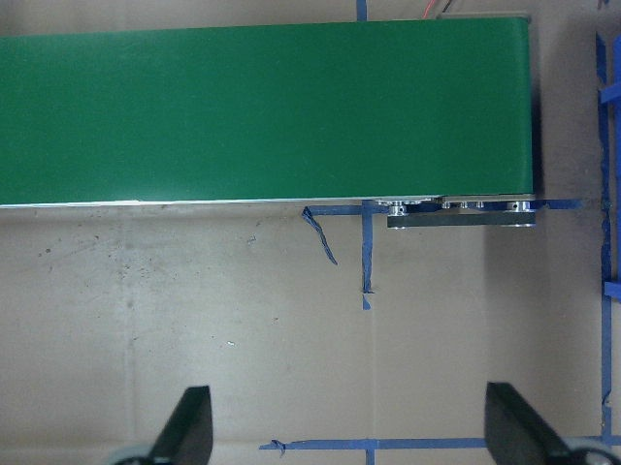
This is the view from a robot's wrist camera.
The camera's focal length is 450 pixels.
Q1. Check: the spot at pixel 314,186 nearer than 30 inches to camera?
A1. Yes.

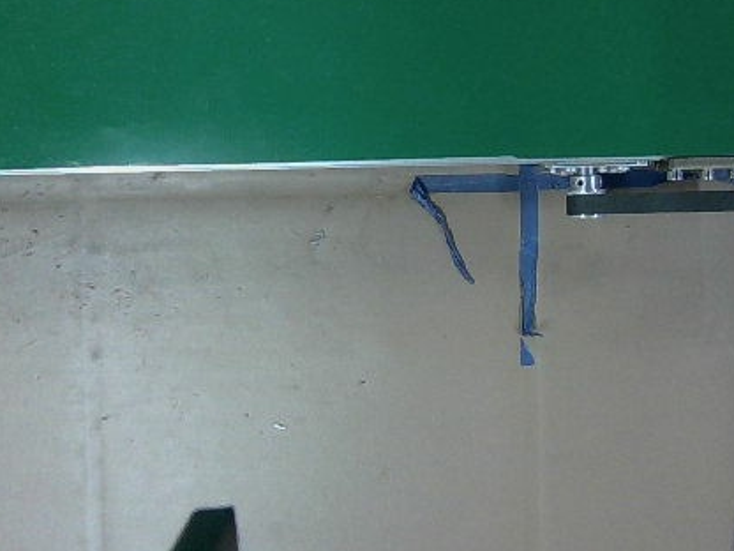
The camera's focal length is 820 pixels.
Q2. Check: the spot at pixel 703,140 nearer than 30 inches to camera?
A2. Yes.

